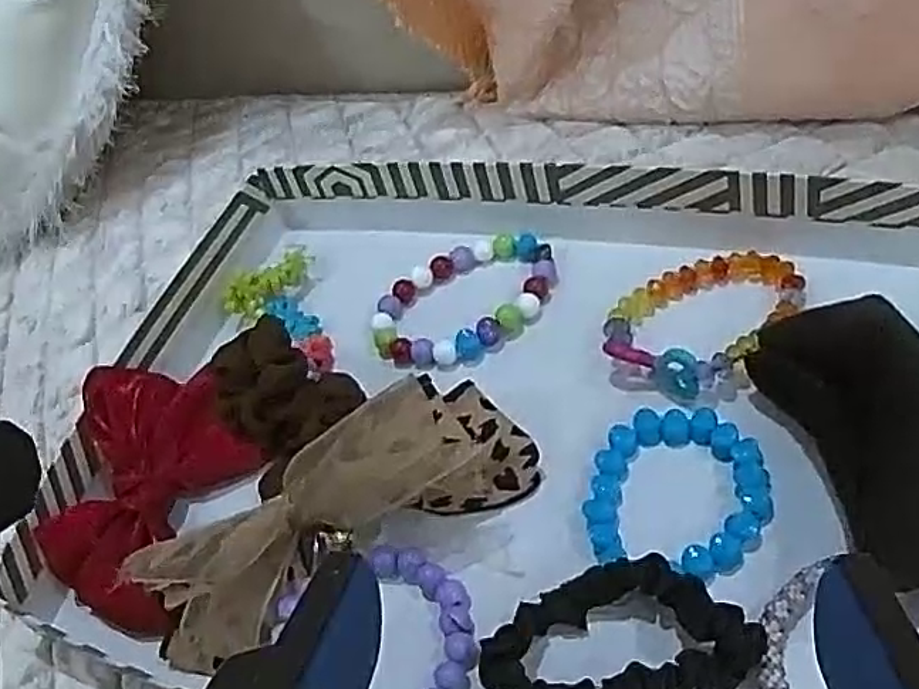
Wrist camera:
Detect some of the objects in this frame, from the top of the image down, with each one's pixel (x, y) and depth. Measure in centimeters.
1. rainbow beaded bracelet: [510, 318], 32.2 cm
2. rainbow beaded bracelet: [678, 374], 28.6 cm
3. brown scrunchie: [269, 392], 27.8 cm
4. red hair bow: [159, 441], 29.4 cm
5. blue beaded bracelet: [742, 530], 24.9 cm
6. beige hair bow: [225, 577], 24.8 cm

